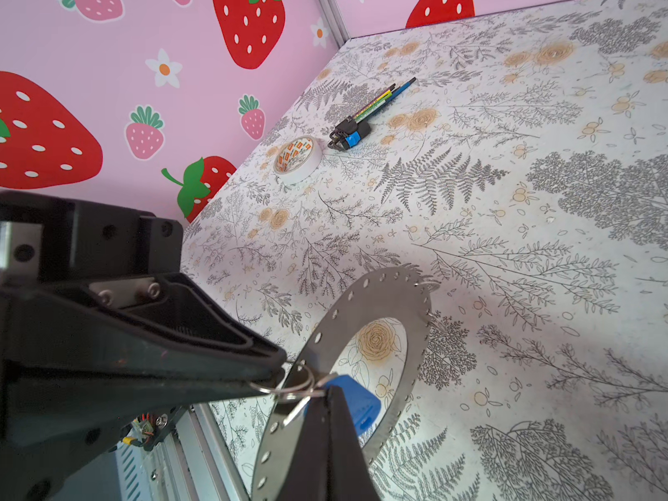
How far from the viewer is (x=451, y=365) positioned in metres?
0.245

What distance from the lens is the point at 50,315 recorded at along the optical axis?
0.276 feet

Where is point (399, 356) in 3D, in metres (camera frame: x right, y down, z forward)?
(0.061, 0.092, 0.266)

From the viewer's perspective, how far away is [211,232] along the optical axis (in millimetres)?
549

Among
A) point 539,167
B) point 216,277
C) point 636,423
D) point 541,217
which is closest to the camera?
point 636,423

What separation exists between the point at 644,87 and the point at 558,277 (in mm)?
219

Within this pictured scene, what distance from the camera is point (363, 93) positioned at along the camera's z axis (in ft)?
1.769

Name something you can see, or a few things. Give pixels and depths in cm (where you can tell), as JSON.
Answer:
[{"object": "keys", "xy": [360, 403], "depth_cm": 11.4}, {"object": "keyring", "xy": [366, 299]}]

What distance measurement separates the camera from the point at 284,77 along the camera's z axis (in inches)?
27.53

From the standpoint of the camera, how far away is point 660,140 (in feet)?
0.833

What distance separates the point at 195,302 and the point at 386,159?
35.2cm

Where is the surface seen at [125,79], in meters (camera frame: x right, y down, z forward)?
(-0.388, -0.299, 0.509)

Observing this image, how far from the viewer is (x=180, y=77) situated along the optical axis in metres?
0.563

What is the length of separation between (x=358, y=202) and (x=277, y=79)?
47.8cm

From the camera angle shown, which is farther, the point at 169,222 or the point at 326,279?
the point at 326,279

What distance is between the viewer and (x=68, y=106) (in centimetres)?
47.4

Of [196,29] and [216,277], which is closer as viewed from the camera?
[216,277]

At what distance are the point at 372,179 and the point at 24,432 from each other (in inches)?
15.08
